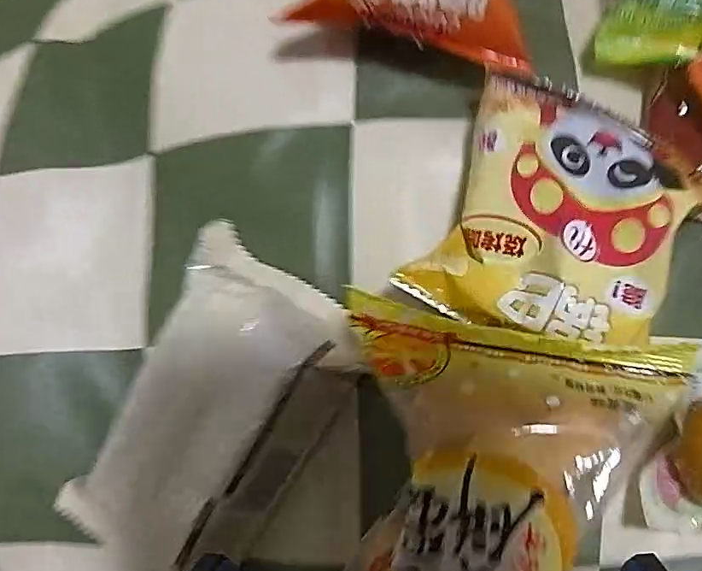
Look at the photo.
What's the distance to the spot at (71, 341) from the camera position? about 19.0cm
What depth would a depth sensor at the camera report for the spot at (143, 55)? about 21.4cm
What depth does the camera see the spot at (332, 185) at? about 18.9cm
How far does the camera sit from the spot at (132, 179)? about 20.3cm
